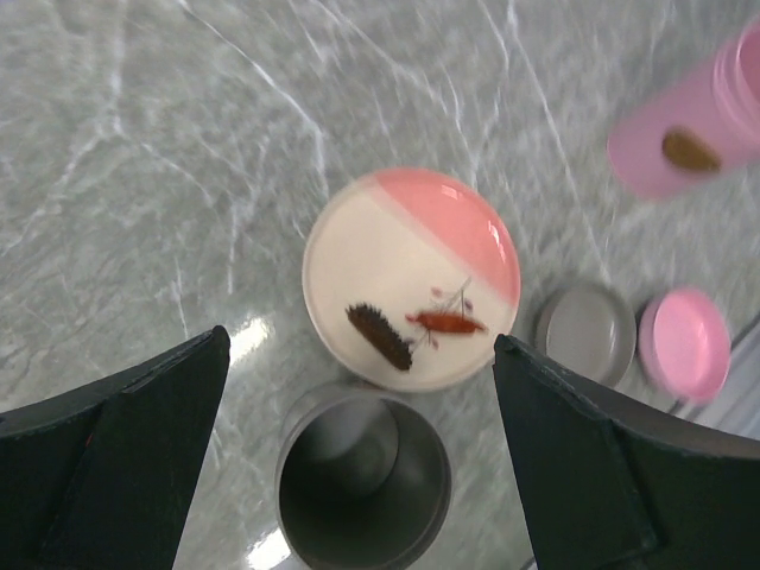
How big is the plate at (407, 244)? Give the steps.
Physical span: about 21.0 cm
Edges: (411, 169), (411, 391)
Span in pixels = 391 - 169 = 222 px
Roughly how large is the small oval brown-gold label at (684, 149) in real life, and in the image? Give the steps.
Physical span: about 5.7 cm
Edges: (664, 136), (717, 171)
Span in pixels = sqrt((717 - 664)^2 + (171 - 136)^2) = 64 px
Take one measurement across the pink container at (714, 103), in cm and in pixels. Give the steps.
Physical span: about 9.1 cm
Edges: (677, 84), (737, 165)
Span in pixels = sqrt((737 - 677)^2 + (165 - 84)^2) = 101 px
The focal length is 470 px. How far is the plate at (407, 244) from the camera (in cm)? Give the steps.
Distance from the camera = focal length * physical span / span in pixels = 470 * 21.0 / 222 = 44.5 cm
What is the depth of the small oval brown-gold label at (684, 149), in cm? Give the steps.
Distance from the camera = focal length * physical span / span in pixels = 470 * 5.7 / 64 = 41.9 cm
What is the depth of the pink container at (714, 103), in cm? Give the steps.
Distance from the camera = focal length * physical span / span in pixels = 470 * 9.1 / 101 = 42.3 cm
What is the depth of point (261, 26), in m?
0.46
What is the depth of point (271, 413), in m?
0.41
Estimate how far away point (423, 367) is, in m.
0.43
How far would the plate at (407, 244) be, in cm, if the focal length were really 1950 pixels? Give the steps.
Distance from the camera = focal length * physical span / span in pixels = 1950 * 21.0 / 222 = 184.5 cm
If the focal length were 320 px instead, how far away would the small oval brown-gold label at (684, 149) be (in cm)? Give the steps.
Distance from the camera = focal length * physical span / span in pixels = 320 * 5.7 / 64 = 28.5 cm
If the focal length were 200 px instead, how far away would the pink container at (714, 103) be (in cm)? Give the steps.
Distance from the camera = focal length * physical span / span in pixels = 200 * 9.1 / 101 = 18.0 cm
